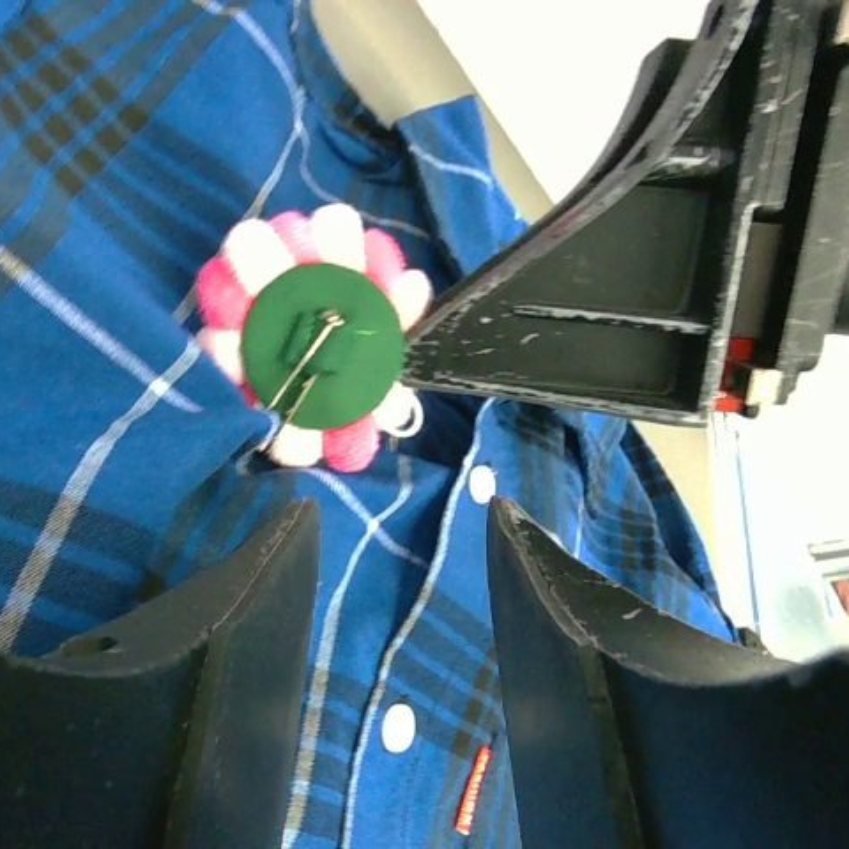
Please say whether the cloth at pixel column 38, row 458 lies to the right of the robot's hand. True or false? false
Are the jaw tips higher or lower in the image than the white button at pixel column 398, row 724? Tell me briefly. In the image, the jaw tips appear higher than the white button at pixel column 398, row 724.
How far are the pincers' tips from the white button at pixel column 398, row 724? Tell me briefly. approx 0.08 m
